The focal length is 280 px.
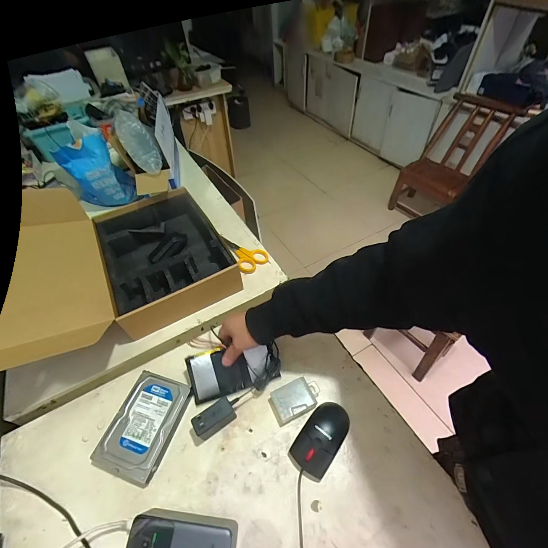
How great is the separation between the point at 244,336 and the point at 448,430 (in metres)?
1.163

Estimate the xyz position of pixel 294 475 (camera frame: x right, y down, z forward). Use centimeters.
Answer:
(3.1, 30.2, 42.6)

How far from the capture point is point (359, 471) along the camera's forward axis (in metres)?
0.428

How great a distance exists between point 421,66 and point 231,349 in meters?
1.763

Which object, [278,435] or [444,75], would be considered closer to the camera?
[278,435]

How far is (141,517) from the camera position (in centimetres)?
35.9

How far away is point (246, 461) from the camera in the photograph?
440 millimetres

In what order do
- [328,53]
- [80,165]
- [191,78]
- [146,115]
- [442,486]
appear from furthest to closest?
[328,53] → [191,78] → [146,115] → [80,165] → [442,486]

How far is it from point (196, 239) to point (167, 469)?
52.1cm

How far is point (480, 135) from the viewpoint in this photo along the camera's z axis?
4.648 feet

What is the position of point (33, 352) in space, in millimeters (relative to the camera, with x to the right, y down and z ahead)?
(-387, 127, 457)

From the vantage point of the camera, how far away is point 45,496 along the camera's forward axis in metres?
0.411

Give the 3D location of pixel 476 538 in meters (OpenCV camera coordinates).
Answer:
(0.266, 0.346, 0.372)

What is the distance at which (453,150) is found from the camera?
1548mm

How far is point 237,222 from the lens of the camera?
798mm

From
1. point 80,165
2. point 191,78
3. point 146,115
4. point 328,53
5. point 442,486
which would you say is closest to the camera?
point 442,486

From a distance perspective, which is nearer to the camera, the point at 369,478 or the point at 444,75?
the point at 369,478

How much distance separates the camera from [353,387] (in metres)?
0.507

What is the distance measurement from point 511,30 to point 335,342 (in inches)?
67.38

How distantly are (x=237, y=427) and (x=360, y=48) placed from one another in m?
2.166

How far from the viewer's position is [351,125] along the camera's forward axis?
216.0cm

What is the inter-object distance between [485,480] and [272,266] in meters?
0.519

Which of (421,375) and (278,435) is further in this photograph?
(421,375)
